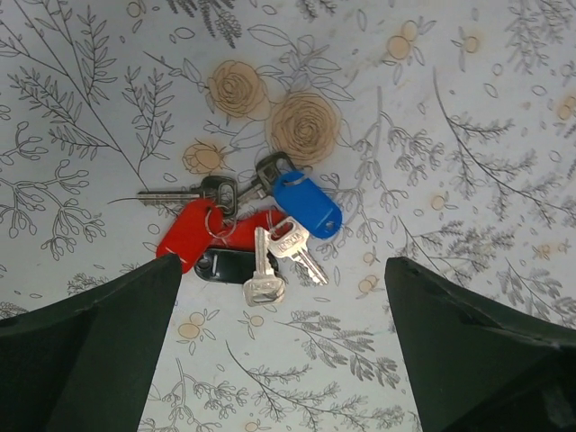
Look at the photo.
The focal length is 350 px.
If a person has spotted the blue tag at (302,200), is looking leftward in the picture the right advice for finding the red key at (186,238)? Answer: yes
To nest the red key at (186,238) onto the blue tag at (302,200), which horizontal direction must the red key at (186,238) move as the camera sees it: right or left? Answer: right
